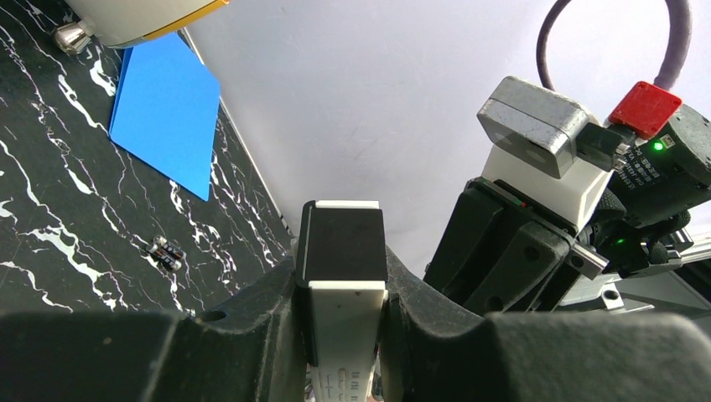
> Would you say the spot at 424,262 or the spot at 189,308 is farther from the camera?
the spot at 424,262
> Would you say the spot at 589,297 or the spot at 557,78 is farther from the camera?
the spot at 557,78
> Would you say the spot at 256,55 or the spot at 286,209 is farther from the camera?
the spot at 286,209
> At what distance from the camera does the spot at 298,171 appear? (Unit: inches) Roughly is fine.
30 inches
